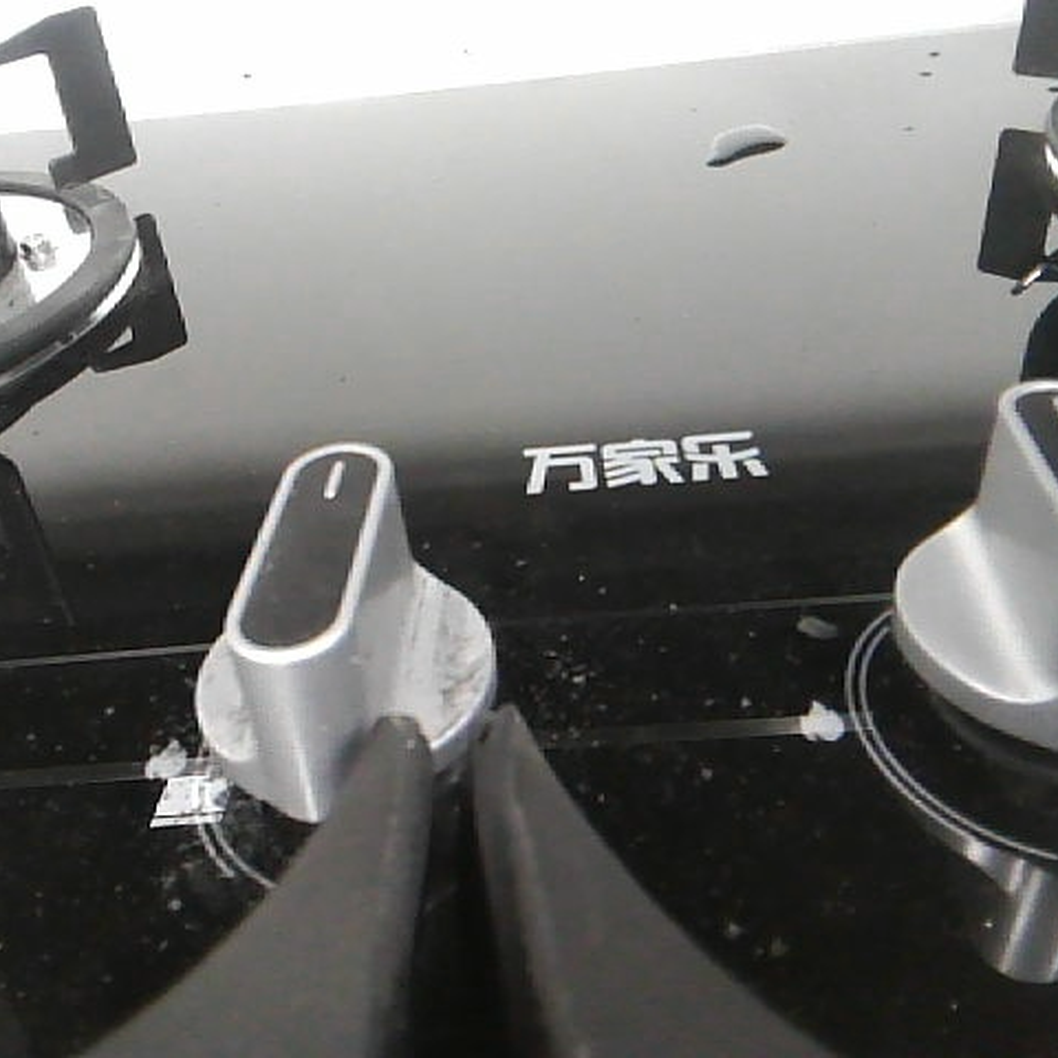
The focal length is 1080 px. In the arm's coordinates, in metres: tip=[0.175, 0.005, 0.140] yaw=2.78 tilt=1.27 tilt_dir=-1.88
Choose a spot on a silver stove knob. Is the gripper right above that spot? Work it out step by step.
Silver stove knob: pixel (322, 629)
Spot straight below the gripper: (480, 955)
Offset right in the image ~ -0.014 m
Offset up in the image ~ 0.019 m
Image right, in the arm's axes = (cos(yaw), sin(yaw)) = (cos(2.78), sin(2.78)) = (-0.935, 0.354)
Image up, in the arm's axes = (-sin(yaw), cos(yaw)) = (-0.354, -0.935)
Move = offset right * image right + offset up * image up = -0.014 * (-0.935, 0.354) + 0.019 * (-0.354, -0.935) = (0.006, -0.023) m
Goal = tip + move = (0.175, 0.005) + (0.006, -0.023) = (0.181, -0.018) m
Distance to move = sqrt(0.006**2 + (-0.023)**2) = 0.024 m
Lined up (within 0.02 m)? 0.024 >= 0.02, so no
